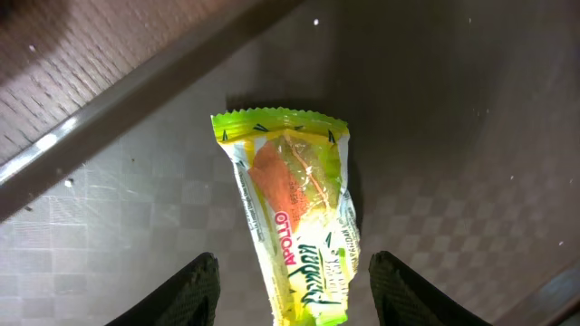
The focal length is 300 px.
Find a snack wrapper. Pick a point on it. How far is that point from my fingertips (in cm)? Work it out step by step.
Where the fingertips would meet: pixel (289, 267), depth ≈ 9.5 cm
Snack wrapper: pixel (285, 144), depth ≈ 11.8 cm
Forward = object depth - fingertip depth = 11.8 - 9.5 = 2.3 cm
Right of the fingertips ≈ -0.2 cm
Down from the fingertips ≈ -4.1 cm
Straight-line distance = √(forward² + right² + down²) = √(2.3² + (-0.2)² + (-4.1)²) = 4.7 cm
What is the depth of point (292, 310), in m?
0.139
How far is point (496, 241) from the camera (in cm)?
20.2
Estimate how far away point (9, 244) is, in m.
0.120
